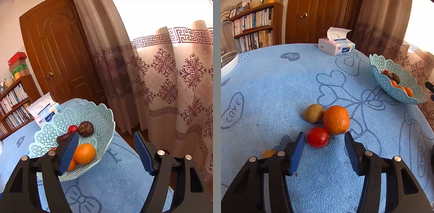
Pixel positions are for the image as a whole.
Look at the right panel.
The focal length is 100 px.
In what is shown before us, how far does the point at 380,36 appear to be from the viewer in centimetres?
62.7

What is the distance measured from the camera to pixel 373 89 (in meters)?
0.23

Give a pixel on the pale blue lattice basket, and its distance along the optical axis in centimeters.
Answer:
(383,78), 18.9 centimeters

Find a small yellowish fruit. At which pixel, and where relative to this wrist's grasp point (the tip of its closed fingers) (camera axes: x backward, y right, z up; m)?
(269,153), offset (0.043, -0.059, -0.014)

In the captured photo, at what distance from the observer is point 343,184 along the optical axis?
93 millimetres

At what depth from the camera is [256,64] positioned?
220 mm

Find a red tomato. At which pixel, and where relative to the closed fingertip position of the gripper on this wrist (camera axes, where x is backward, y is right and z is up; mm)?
[318, 137], offset (20, -7, 2)

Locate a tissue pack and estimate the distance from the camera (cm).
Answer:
(336, 46), 29.3 cm

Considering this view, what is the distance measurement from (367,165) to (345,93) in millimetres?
150

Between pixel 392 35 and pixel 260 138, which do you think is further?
pixel 392 35

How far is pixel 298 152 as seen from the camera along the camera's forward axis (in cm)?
8.2

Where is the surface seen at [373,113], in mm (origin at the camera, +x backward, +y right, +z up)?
(-176, 88, -13)

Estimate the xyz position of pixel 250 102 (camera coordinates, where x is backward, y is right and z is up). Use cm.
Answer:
(-14.1, -13.7, 0.7)

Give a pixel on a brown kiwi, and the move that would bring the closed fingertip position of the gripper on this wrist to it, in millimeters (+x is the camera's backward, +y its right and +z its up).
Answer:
(314, 113), offset (-2, -14, 28)

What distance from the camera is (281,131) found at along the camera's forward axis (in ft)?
0.41

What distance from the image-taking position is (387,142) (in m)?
0.14

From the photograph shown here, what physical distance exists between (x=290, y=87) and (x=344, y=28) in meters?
1.19

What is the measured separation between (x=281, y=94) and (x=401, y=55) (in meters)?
0.82

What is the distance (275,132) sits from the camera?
0.399 ft

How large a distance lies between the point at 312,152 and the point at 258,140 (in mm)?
76

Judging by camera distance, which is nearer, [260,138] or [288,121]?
[260,138]

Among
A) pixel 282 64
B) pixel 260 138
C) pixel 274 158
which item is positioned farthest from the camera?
pixel 282 64
